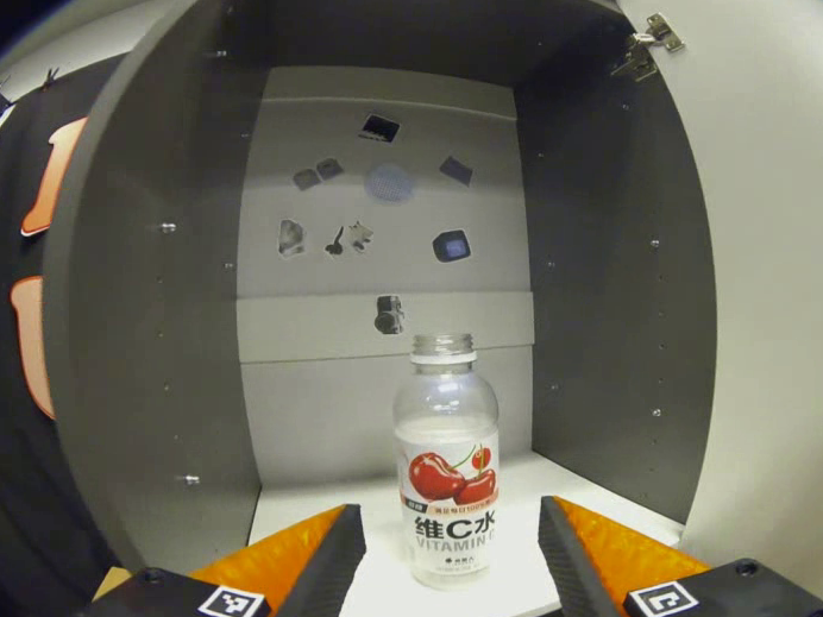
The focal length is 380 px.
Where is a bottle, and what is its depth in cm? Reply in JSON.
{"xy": [446, 400], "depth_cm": 20.7}
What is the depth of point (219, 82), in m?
0.195
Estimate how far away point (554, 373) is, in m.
0.436
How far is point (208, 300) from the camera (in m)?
0.261
